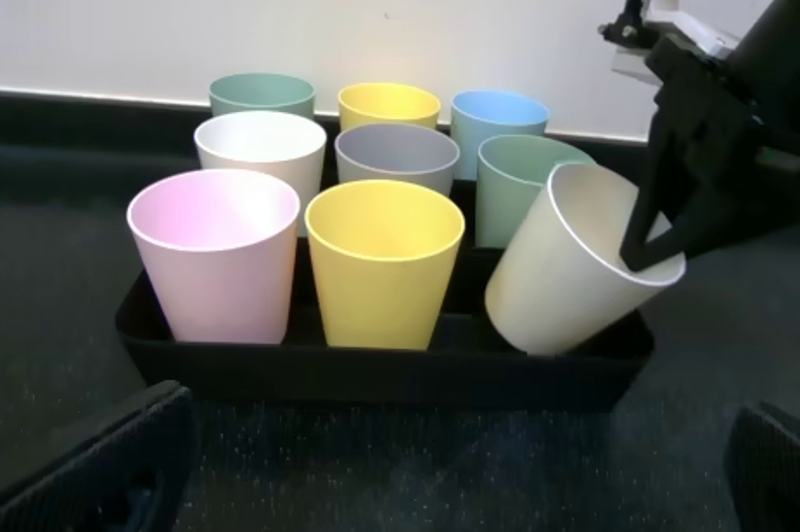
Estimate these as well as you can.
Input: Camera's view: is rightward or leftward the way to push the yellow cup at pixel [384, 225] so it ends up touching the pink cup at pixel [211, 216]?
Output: Leftward
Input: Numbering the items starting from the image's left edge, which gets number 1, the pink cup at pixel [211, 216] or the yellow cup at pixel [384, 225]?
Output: The pink cup
